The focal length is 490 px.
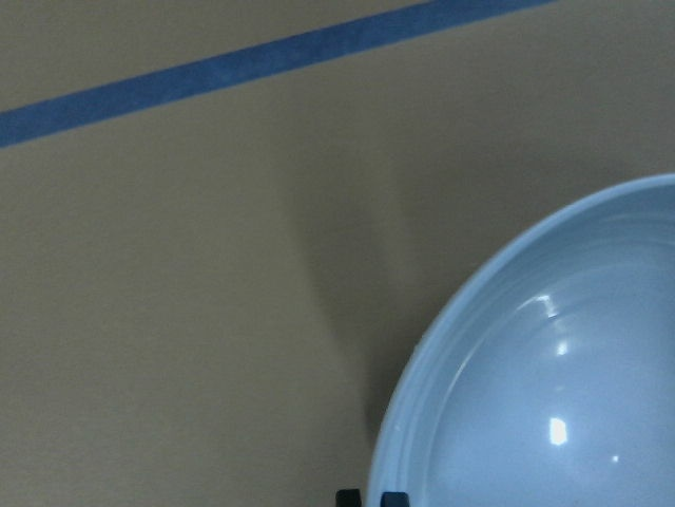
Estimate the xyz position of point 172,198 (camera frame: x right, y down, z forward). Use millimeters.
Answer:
(-53, -19, 158)

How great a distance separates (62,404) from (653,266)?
209 millimetres

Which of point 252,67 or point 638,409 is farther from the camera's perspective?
point 638,409

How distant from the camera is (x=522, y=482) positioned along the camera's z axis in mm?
176

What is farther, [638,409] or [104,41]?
[638,409]

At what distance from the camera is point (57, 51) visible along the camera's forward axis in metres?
0.149

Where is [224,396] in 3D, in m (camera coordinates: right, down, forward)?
(-0.039, 0.048, 0.167)

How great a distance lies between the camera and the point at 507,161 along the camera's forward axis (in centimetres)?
17.1

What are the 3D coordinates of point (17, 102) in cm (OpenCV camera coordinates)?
(-9.8, -4.7, 14.9)

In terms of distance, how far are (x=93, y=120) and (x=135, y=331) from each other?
6.8 centimetres

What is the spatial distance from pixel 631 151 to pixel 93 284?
0.630ft

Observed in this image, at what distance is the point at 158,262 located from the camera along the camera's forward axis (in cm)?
16.0

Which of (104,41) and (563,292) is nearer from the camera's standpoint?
(104,41)

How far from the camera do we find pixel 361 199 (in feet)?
0.544

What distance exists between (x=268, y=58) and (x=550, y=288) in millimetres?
124

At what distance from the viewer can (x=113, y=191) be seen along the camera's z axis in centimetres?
15.5

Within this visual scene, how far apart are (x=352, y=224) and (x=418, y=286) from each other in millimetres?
32

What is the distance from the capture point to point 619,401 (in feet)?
0.591

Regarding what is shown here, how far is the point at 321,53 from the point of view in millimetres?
159

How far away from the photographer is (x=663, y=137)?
0.178 meters

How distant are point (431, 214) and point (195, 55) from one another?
0.093 meters
